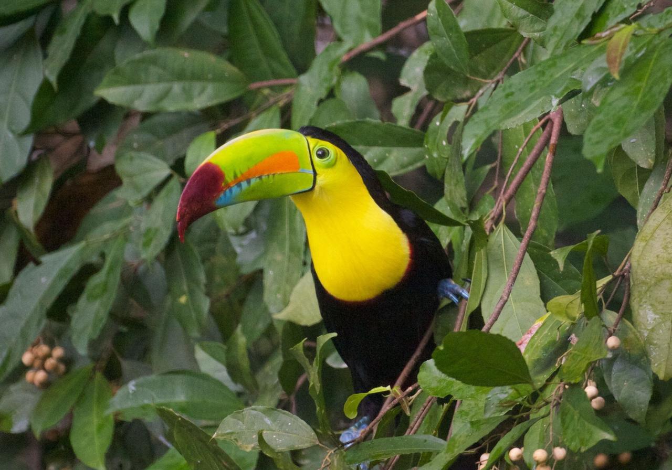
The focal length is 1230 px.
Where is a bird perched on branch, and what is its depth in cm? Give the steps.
Location: (344, 244)
Endpoints: (244, 134), (430, 354)
Apparent size = √((430 − 244)² + (354 − 134)²) = 288 px
Actual size ≈ 24.5 cm
Distance from the camera = focal length × actual size ÷ apparent size = 1230 × 24.5 ÷ 288 = 104.6 cm
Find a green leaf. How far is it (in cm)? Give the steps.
Location: (172, 81)
Endpoints: (98, 86), (244, 78)
Apparent size = √((244 − 98)² + (86 − 78)²) = 146 px
Actual size ≈ 14.8 cm
Distance from the camera = focal length × actual size ÷ apparent size = 1230 × 14.8 ÷ 146 = 124.7 cm
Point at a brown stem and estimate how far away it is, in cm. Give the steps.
Location: (532, 220)
Endpoints: (487, 331), (560, 109)
Apparent size = √((560 − 487)² + (331 − 109)²) = 234 px
Actual size ≈ 16.5 cm
Distance from the camera = focal length × actual size ÷ apparent size = 1230 × 16.5 ÷ 234 = 86.7 cm
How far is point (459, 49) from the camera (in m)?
0.955
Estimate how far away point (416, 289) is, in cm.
104.7
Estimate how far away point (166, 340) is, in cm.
131.5
